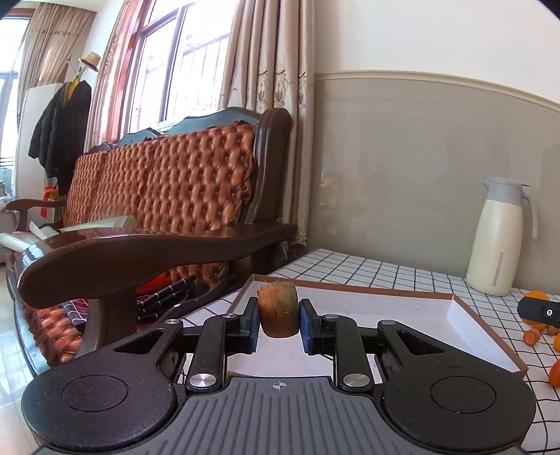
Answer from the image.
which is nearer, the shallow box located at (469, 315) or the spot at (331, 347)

the spot at (331, 347)

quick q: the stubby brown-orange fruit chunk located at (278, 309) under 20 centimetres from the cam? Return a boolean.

true

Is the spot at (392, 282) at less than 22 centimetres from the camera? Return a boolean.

false

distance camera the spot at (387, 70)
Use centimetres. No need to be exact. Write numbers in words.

sixty centimetres

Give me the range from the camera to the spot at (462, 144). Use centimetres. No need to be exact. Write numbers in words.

fifty-four centimetres

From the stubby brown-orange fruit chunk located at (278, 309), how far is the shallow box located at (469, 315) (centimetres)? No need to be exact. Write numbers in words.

thirty-two centimetres

